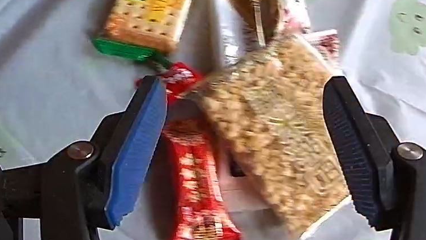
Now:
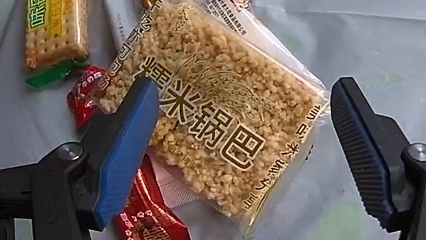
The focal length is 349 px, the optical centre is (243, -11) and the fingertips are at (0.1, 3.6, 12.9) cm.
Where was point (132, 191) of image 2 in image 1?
[202, 189]
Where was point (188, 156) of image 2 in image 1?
[275, 171]
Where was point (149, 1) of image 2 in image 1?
[260, 28]
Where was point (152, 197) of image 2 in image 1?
[218, 198]
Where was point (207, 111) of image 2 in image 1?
[306, 139]
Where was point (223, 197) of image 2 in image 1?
[293, 212]
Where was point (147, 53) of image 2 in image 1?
[266, 74]
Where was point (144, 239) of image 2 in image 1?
[195, 235]
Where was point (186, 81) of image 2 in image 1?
[296, 109]
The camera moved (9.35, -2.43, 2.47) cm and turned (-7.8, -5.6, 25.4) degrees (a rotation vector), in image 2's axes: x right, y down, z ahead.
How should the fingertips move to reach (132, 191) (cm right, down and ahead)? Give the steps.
Same point in image 1: (202, 189)
Lens distortion: too large to triangulate
Depth ≈ 14.9 cm
Right of the camera ≈ -5.6 cm
Down from the camera ≈ 10.2 cm
Offset = (right, down, depth) − fingertips = (-5.6, 10.2, 14.9) − (0.1, 3.6, 12.9) = (-5.7, 6.6, 2.0) cm
Between the fingers? no
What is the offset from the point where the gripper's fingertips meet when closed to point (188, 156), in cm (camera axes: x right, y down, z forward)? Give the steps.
Same point in image 1: (275, 171)
Lens distortion: too large to triangulate
Depth ≈ 14.9 cm
Right of the camera ≈ -2.6 cm
Down from the camera ≈ 7.8 cm
Offset = (right, down, depth) − fingertips = (-2.6, 7.8, 14.9) − (0.1, 3.6, 12.9) = (-2.7, 4.2, 2.0) cm
Between the fingers? no
